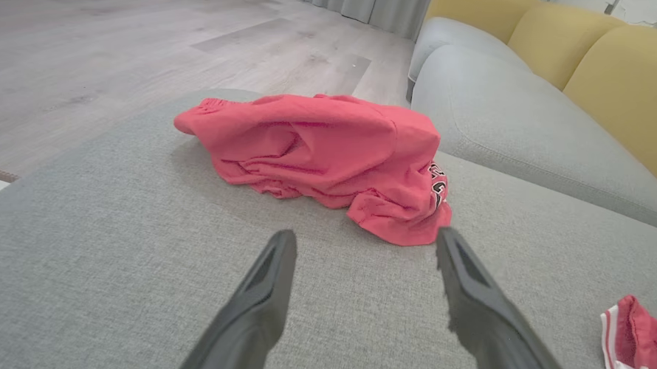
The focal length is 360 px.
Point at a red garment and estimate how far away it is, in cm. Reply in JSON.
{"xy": [332, 149], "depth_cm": 27.2}
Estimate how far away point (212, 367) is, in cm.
6.3
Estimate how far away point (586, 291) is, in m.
0.303
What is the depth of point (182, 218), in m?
0.248
